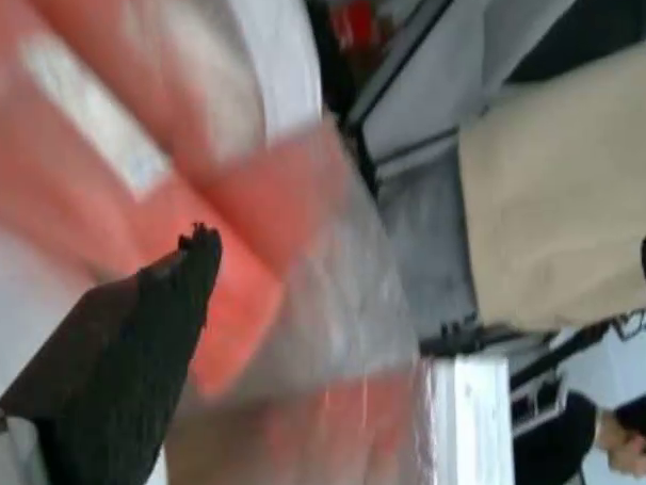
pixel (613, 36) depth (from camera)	139 cm
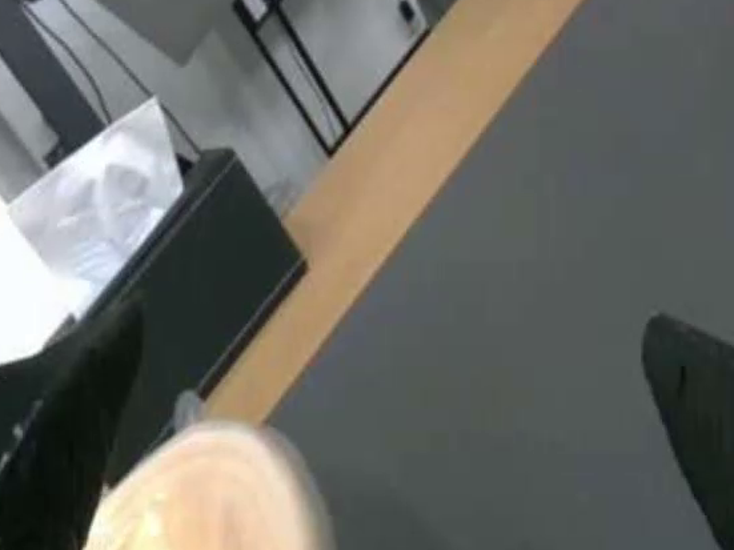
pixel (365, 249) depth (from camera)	45 cm
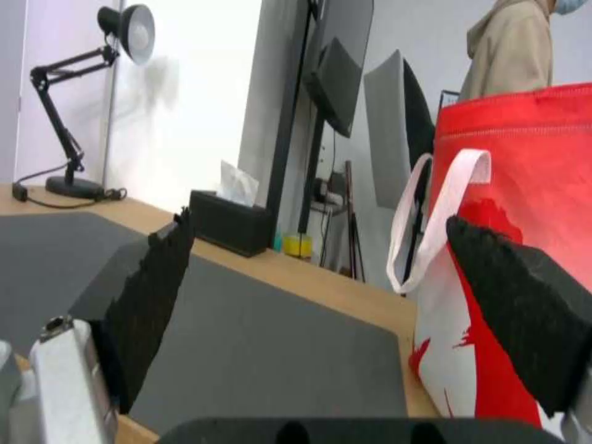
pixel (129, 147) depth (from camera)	117 cm
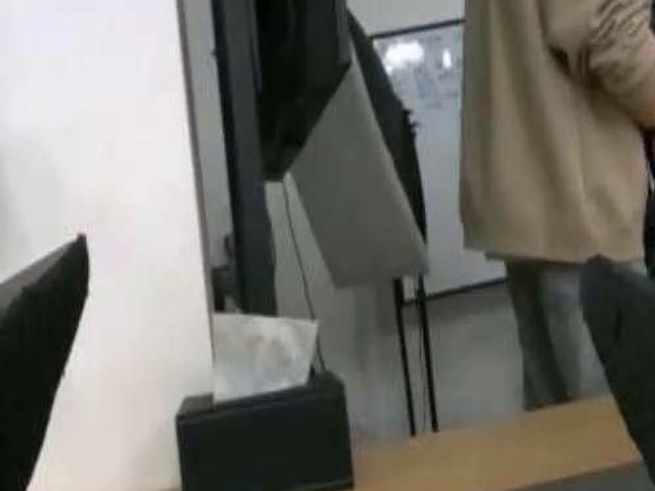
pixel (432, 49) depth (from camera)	304 cm
